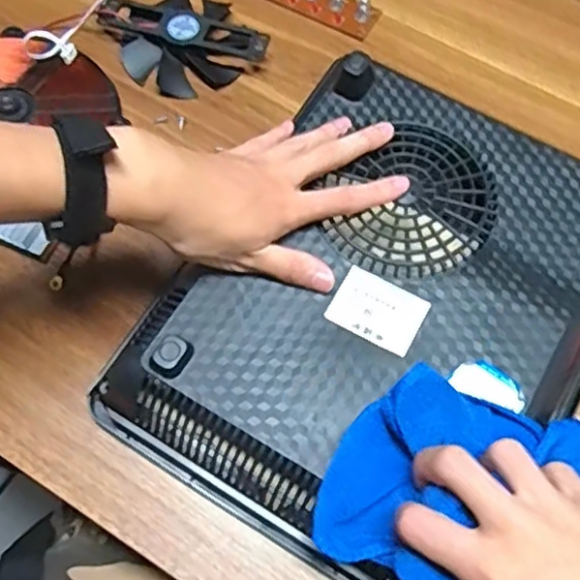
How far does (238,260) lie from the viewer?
410 mm

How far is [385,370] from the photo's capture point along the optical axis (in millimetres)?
402

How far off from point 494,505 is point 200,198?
0.219 metres

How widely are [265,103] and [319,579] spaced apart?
0.368m

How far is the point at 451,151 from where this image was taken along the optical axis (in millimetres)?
471

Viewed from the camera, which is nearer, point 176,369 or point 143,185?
point 143,185

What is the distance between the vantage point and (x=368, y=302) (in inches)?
16.67

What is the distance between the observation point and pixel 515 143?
1.595ft

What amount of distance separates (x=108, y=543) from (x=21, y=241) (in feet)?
0.840

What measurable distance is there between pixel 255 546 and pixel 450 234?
23.6cm

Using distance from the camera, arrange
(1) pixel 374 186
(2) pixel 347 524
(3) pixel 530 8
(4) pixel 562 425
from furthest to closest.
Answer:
(3) pixel 530 8 > (1) pixel 374 186 > (4) pixel 562 425 > (2) pixel 347 524

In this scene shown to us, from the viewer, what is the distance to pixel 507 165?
0.478 meters

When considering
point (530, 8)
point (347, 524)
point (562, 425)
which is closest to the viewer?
point (347, 524)

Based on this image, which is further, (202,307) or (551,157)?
(551,157)

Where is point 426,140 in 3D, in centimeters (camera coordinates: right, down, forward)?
(9.6, -10.4, 47.5)

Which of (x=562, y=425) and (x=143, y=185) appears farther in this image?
(x=562, y=425)

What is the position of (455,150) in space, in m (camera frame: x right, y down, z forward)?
(0.116, -0.097, 0.473)

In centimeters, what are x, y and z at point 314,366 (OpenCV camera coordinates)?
(1.5, 4.6, 40.5)

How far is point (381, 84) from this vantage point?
0.504 meters

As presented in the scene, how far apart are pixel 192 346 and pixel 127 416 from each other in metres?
0.064

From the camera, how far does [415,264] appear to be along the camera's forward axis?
436 mm

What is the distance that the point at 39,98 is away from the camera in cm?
52.7

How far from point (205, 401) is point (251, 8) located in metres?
0.358
